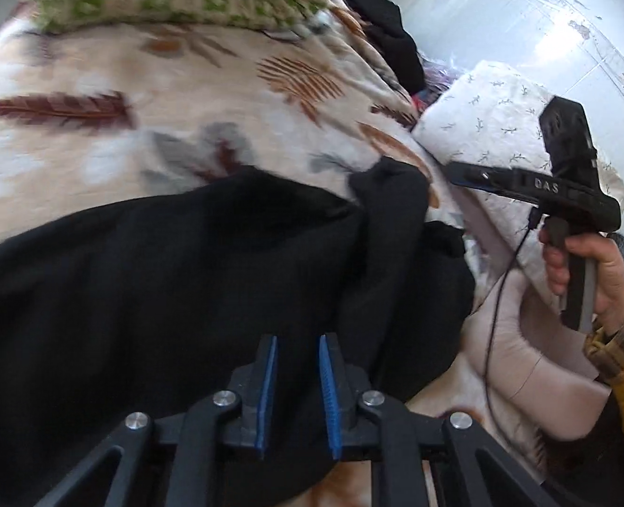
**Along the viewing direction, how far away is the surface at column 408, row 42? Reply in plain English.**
Around 450 millimetres.

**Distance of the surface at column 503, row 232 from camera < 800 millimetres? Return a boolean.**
True

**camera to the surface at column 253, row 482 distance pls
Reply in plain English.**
Maybe 127 millimetres.

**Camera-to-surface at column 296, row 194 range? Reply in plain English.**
The surface at column 296, row 194 sits about 240 millimetres away.

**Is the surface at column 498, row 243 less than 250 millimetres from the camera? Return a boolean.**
False

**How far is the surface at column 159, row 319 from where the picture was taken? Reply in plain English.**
139 millimetres from the camera.

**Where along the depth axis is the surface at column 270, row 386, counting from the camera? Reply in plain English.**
Roughly 87 millimetres.

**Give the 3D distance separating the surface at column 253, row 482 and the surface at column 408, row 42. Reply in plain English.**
My estimate is 688 millimetres.

